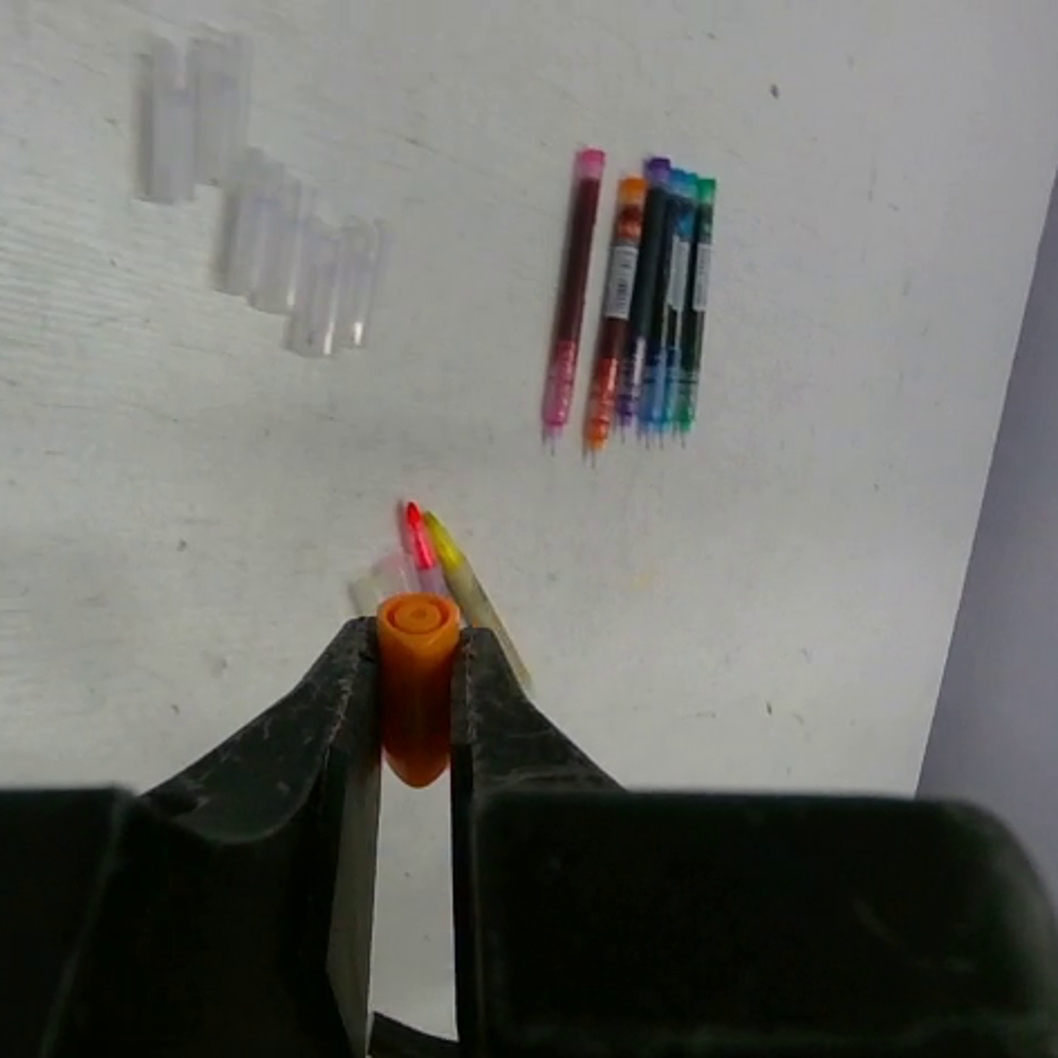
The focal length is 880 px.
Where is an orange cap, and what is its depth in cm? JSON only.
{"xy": [415, 622], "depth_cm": 13.3}
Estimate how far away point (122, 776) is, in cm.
28.4
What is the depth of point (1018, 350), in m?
0.717
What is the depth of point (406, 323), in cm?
31.8
